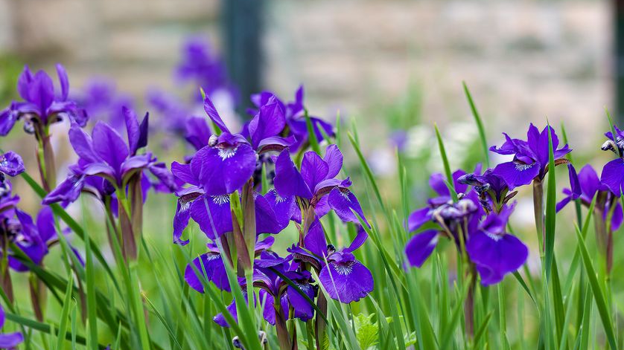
I need the actual distance from the purple iris bloom cluster at pixel <263, 209> to pixel <235, 235>, not the on-screen one. (Unit: meters)
Answer: About 0.032 m apart.
What is the distance between the camera and the purple iris bloom cluster at pixel <263, 209>? (Unit: meters)
Answer: It's roughly 1.031 m from the lens.
How far from the camera would you say pixel <336, 273> is? (Unit: meters)
Answer: 1.034 m, roughly.
Could you tell me how far apart pixel <39, 109> and pixel <336, 273> really are? (Unit: meters)
Answer: 0.281 m or so.
What's the camera depth reading for pixel <235, 235>? (Unit: meters)
Answer: Looks like 1.008 m.
So is pixel <344, 271> further from the camera than 0.4 m, would you say?
Answer: yes
Is pixel <39, 109> less than 2.3 m out from the lens?
Answer: yes
